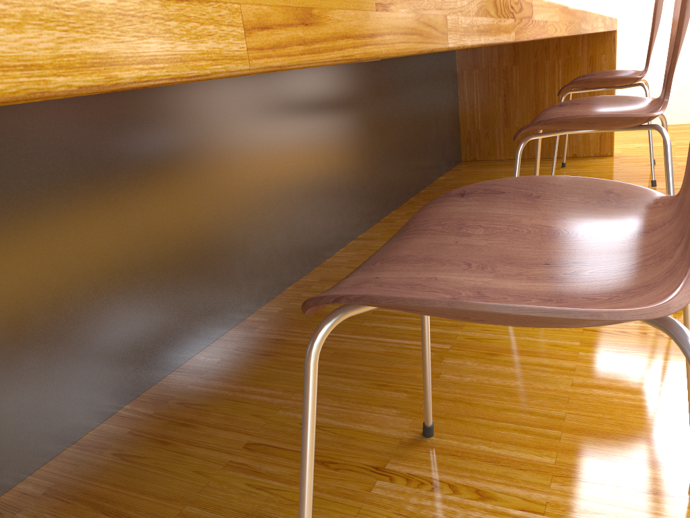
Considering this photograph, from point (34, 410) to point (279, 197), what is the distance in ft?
2.63

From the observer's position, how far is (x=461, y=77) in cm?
299

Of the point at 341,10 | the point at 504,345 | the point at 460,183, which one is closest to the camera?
the point at 341,10

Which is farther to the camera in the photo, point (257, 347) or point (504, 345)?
point (257, 347)

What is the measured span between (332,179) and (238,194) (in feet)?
1.59

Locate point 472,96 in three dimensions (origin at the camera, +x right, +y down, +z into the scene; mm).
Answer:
(640, -813, 2996)

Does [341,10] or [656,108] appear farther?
[656,108]

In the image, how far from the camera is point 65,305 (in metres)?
0.99

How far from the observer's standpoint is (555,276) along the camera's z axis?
1.65 ft

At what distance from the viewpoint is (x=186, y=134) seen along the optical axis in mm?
1237

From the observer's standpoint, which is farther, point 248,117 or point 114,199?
point 248,117

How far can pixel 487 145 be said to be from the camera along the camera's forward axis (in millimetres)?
3044

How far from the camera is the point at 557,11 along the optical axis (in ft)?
2.95

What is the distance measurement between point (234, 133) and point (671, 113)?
120 inches

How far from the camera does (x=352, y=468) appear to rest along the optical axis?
0.87 metres

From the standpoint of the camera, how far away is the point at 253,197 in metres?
1.46

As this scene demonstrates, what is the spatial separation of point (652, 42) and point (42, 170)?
2065 millimetres

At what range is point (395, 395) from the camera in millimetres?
1042

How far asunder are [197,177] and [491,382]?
28.6 inches

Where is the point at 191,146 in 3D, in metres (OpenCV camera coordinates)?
(-0.32, -0.23, 1.25)

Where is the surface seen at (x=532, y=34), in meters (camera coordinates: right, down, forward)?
(0.22, -0.27, 0.71)

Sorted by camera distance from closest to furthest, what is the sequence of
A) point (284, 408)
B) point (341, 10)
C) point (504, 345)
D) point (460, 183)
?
point (341, 10), point (284, 408), point (504, 345), point (460, 183)

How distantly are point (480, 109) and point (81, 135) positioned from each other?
2.35 meters
